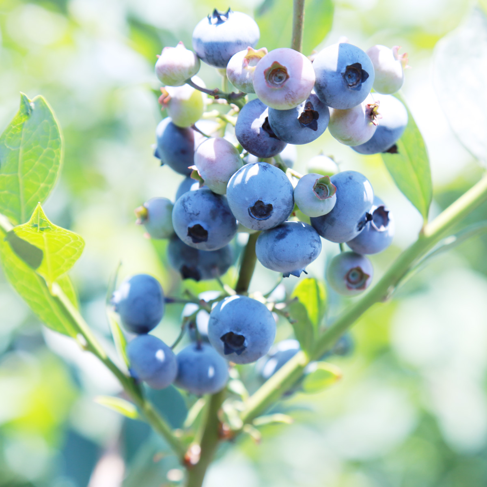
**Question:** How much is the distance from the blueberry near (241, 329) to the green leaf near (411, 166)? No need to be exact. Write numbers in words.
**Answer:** Eight centimetres.

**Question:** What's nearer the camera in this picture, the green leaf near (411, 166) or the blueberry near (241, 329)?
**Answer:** The blueberry.

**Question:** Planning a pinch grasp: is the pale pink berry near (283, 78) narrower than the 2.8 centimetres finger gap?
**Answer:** Yes.

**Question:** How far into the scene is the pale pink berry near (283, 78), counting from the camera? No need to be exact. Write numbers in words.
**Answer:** Sixteen centimetres.

